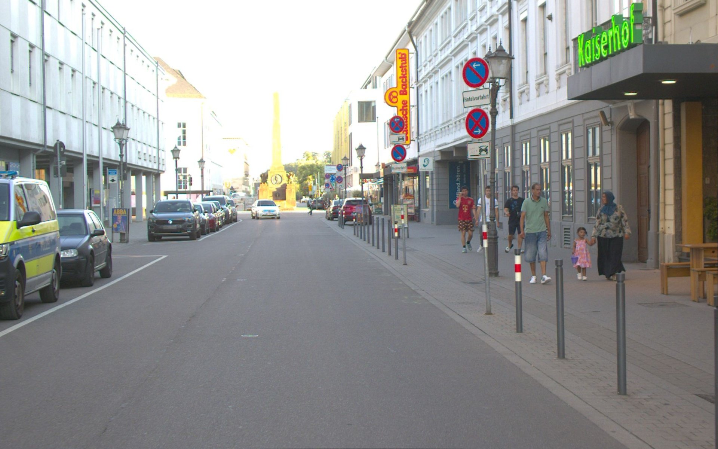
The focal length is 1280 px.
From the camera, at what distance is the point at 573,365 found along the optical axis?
1199 centimetres

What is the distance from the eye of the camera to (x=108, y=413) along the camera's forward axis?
9246mm

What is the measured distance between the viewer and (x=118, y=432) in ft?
28.0

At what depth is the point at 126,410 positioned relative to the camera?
9329mm

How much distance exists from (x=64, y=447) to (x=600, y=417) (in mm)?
3774

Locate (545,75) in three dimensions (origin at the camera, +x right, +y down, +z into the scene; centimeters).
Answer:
(574, -435, 3896)

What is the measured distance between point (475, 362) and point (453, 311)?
18.0 feet

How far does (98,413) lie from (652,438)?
3.88 meters

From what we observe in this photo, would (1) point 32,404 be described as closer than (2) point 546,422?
No

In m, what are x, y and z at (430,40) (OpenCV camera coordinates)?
(4.22, -10.20, 73.49)

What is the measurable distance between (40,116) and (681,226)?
96.0 feet

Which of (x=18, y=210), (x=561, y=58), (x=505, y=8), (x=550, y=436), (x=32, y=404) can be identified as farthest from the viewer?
(x=505, y=8)

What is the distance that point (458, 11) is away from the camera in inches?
2416

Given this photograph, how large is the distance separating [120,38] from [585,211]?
137ft

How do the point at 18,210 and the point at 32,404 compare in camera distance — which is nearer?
the point at 32,404

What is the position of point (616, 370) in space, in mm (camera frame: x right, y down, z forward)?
(2362, 1360, 11632)

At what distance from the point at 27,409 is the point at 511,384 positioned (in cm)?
389

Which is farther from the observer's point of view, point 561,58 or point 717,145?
point 561,58

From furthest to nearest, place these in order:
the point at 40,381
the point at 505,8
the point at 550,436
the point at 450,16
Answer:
the point at 450,16 > the point at 505,8 > the point at 40,381 > the point at 550,436

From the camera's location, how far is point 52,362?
12.4 metres

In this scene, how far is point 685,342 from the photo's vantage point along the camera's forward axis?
1363 centimetres

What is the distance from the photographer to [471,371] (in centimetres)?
1149

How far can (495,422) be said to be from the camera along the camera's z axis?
892 cm
